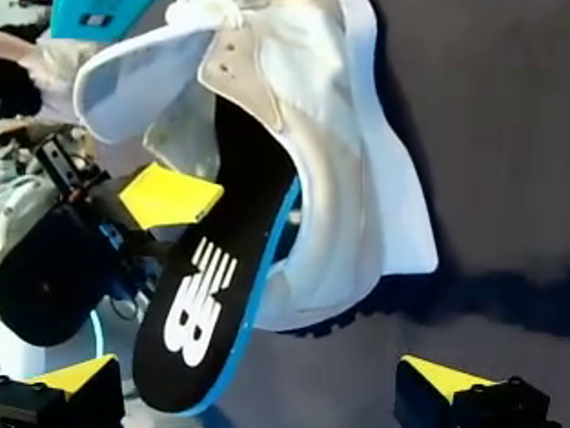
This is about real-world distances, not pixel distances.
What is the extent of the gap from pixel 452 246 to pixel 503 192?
4.3 centimetres

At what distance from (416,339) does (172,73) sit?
209 mm

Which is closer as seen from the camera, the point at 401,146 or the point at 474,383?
the point at 474,383

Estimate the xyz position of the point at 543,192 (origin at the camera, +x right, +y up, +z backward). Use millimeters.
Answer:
(125, 11, -154)

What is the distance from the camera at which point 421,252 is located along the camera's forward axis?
0.199 metres

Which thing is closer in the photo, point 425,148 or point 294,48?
point 294,48

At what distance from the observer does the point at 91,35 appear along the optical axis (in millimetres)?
588

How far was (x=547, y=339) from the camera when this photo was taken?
15.3 cm

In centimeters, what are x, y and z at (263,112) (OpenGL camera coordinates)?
(-0.9, 4.4, -16.3)

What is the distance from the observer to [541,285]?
0.157 metres

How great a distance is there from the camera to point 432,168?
0.667 feet

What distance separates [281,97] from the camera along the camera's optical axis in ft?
0.545

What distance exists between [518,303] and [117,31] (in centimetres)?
71.3

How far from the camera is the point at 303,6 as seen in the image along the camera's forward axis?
6.99 inches

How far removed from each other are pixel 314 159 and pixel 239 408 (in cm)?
34.2

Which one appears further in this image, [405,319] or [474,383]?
[405,319]

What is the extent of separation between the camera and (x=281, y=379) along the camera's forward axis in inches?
12.96

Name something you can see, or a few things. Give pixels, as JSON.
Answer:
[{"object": "white lace-up sneaker", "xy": [317, 68]}]
